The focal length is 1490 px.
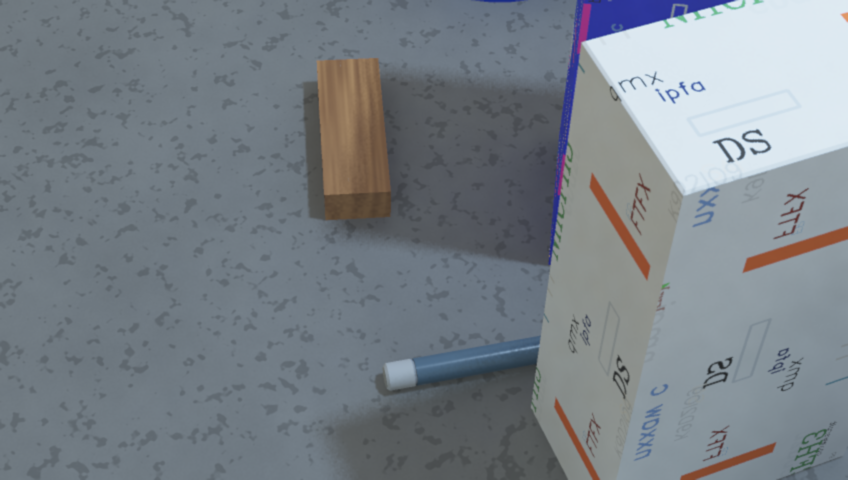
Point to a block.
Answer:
(353, 139)

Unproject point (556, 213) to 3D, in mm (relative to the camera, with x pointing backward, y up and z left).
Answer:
(-558, 10, -50)

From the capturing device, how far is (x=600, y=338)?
0.451 meters

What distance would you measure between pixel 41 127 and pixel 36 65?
0.124ft

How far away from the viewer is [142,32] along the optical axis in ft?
2.173

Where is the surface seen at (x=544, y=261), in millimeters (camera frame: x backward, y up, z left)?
(-584, -8, -47)

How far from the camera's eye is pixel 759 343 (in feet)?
1.448

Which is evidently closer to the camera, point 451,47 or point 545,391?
point 545,391

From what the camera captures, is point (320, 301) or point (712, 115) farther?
point (320, 301)

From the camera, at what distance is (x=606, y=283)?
43.3 centimetres

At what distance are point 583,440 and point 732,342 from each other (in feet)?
0.260

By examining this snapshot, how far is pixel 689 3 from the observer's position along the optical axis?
47.2 cm

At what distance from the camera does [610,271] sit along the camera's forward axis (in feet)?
1.403

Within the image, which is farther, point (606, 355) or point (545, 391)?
point (545, 391)

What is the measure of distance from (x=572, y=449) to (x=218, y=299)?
0.496ft

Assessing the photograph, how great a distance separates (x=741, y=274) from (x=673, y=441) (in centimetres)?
8.3

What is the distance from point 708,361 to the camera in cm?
43.7

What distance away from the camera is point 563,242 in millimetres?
458
